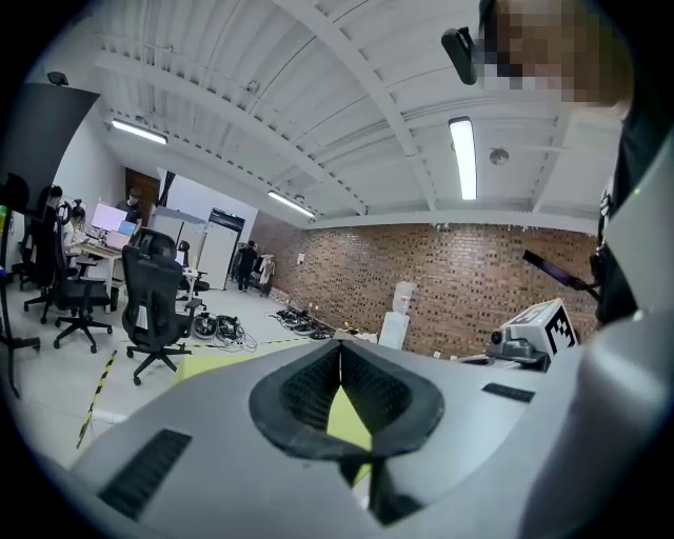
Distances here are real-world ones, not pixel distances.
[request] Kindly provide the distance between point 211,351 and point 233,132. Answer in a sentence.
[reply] The distance is about 10.2ft.
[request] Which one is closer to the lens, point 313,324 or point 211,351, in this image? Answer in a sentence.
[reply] That's point 211,351.
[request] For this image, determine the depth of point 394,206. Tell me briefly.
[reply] Estimated at 10.1ft.
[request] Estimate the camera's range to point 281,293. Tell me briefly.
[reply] 15.3ft.
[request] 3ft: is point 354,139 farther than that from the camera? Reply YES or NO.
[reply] YES
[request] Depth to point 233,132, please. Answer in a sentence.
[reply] The camera is 5.9ft from point 233,132.
